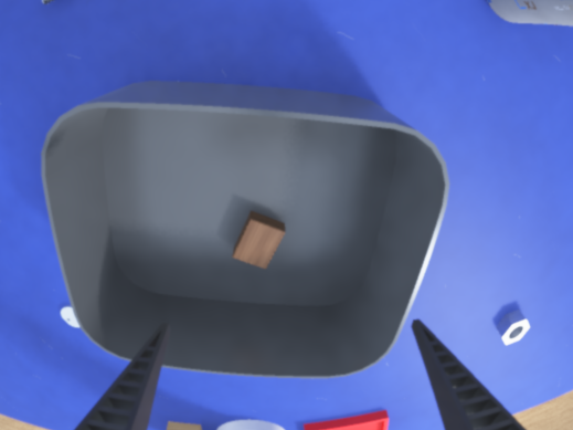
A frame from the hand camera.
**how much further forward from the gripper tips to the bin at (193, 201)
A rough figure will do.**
0.12 m

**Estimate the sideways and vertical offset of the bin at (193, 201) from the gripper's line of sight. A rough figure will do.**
0.06 m left / 0.00 m up

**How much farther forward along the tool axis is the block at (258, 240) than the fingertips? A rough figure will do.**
0.10 m

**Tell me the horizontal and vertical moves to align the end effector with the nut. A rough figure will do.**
0.24 m right / 0.14 m down

